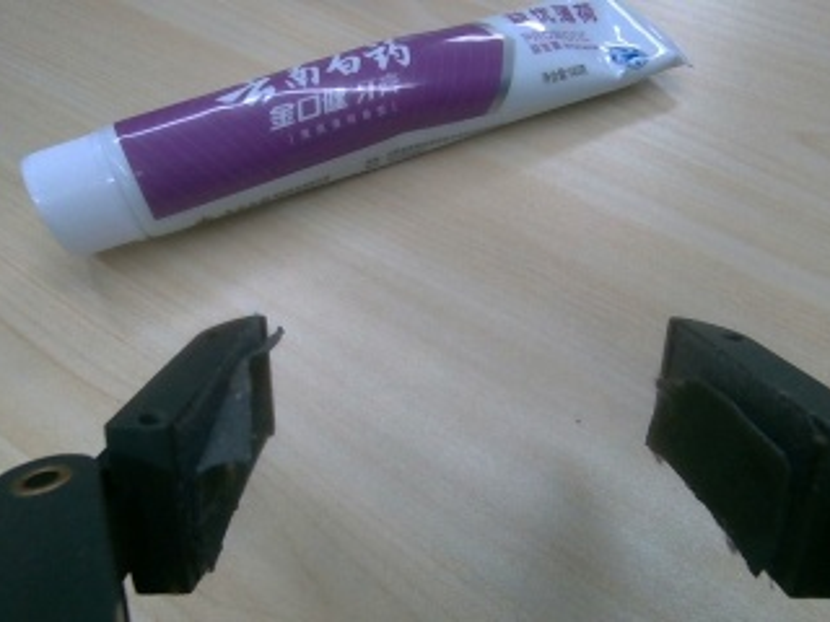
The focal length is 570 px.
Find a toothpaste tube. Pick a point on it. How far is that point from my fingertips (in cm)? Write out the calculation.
Where the fingertips would meet: at (455, 343), depth ≈ 11.2 cm
Toothpaste tube: at (333, 117), depth ≈ 14.9 cm
Ahead = object depth - fingertip depth = 14.9 - 11.2 = 3.7 cm
Right of the fingertips ≈ -2.9 cm
Down from the fingertips ≈ -5.8 cm
Straight-line distance = √(ahead² + right² + down²) = √(3.7² + (-2.9)² + (-5.8)²) = 7.5 cm
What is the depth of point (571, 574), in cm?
12.0
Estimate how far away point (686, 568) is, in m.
0.120
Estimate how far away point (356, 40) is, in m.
0.208
